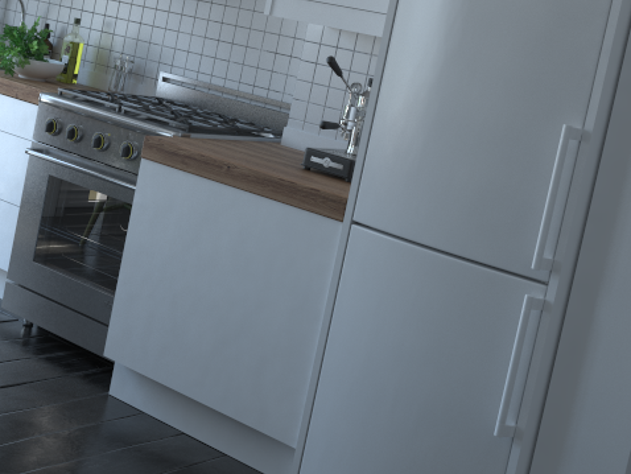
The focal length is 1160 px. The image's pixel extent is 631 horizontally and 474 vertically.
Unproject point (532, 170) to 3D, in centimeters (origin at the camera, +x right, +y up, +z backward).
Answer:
(53, 17, -296)

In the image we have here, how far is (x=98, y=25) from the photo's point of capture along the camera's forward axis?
4.92m

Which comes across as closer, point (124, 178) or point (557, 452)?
point (557, 452)

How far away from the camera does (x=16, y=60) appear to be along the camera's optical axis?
4.64 m

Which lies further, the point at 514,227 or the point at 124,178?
the point at 124,178

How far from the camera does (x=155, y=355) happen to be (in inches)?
145

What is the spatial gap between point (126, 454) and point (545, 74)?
63.2 inches

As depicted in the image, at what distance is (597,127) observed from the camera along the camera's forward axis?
2.90 metres

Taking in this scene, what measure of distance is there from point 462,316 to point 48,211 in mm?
1777

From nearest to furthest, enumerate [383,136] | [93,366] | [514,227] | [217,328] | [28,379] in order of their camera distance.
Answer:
1. [514,227]
2. [383,136]
3. [217,328]
4. [28,379]
5. [93,366]

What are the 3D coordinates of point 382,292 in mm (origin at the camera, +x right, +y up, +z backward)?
(175, -145, -3199)

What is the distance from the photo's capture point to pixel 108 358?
13.3 ft

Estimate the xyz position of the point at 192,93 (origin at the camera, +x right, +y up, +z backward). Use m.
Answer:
(-0.49, 0.57, -4.62)

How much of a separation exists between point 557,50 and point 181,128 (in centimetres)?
157

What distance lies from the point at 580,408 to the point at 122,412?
1477 mm

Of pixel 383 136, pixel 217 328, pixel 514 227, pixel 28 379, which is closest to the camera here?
pixel 514 227

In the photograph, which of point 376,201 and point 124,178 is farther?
point 124,178

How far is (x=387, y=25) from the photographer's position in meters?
3.18

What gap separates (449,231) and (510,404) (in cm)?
45

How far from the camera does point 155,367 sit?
3685mm

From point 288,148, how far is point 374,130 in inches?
38.8

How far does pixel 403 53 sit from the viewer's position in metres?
3.15

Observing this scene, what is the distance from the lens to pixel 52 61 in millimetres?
4855
